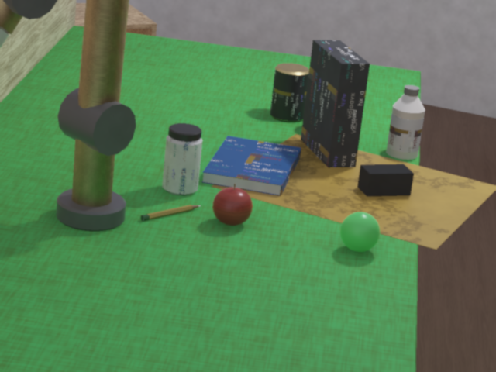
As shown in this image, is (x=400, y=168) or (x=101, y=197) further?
(x=400, y=168)

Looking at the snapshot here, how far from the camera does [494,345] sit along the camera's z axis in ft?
13.020

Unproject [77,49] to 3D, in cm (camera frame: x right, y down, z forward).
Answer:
(-40.0, -31.8, 328.8)

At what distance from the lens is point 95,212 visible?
231.4cm

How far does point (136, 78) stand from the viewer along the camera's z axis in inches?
123.19

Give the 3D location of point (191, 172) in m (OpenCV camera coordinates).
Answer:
(-0.100, -0.024, 2.495)

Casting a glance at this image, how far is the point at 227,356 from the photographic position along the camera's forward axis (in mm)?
1972

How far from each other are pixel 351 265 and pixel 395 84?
106.5 centimetres

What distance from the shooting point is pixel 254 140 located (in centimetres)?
276.0

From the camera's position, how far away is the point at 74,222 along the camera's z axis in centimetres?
232.1

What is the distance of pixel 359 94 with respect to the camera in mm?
2682

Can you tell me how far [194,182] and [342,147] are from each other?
1.154ft

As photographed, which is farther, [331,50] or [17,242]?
[331,50]

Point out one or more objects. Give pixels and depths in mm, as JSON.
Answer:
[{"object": "pencil", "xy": [168, 212], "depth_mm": 2415}, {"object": "box", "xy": [385, 180], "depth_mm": 2597}]

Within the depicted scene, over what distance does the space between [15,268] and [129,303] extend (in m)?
0.201

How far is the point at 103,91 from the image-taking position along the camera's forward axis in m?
2.261

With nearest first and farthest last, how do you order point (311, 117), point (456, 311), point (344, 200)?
point (344, 200) < point (311, 117) < point (456, 311)

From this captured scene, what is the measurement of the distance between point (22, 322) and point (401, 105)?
106.1 centimetres
